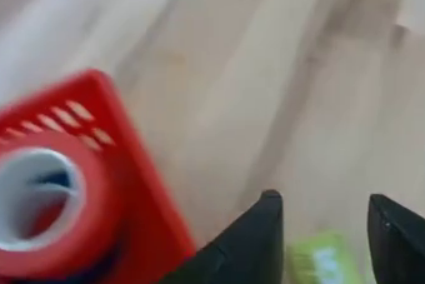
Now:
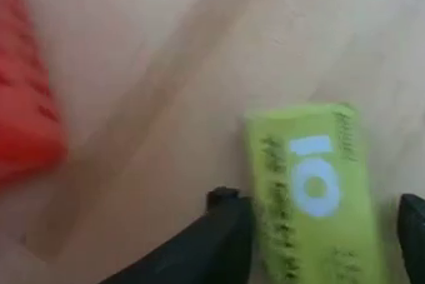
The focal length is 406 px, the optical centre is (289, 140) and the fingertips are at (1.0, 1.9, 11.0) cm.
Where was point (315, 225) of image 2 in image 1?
out of view
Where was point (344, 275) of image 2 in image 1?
out of view
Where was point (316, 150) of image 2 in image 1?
[328, 255]
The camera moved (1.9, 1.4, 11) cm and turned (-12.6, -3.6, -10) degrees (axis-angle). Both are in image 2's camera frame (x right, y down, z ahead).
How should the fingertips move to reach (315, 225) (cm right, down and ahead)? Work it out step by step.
Same point in image 1: out of view, so can't triangulate
Depth by eye ≈ 9.9 cm
Right of the camera = (x - centre x) · depth / focal length = (315 - 289) · 9.9 / 406 = 0.6 cm
Down from the camera = (y - centre y) · depth / focal length = (225 - 140) · 9.9 / 406 = 2.1 cm
From the fingertips = (right, down, depth) - fingertips = (0.6, 2.1, 9.9) - (1.0, 1.9, 11.0) = (-0.4, 0.2, -1.1) cm
Between the fingers? yes
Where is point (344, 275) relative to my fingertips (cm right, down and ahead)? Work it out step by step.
Same point in image 1: out of view, so can't triangulate
Depth by eye ≈ 9.6 cm
Right of the camera = (x - centre x) · depth / focal length = (344 - 289) · 9.6 / 406 = 1.3 cm
Down from the camera = (y - centre y) · depth / focal length = (275 - 140) · 9.6 / 406 = 3.2 cm
From the fingertips = (right, down, depth) - fingertips = (1.3, 3.2, 9.6) - (1.0, 1.9, 11.0) = (0.3, 1.3, -1.4) cm
Between the fingers? yes
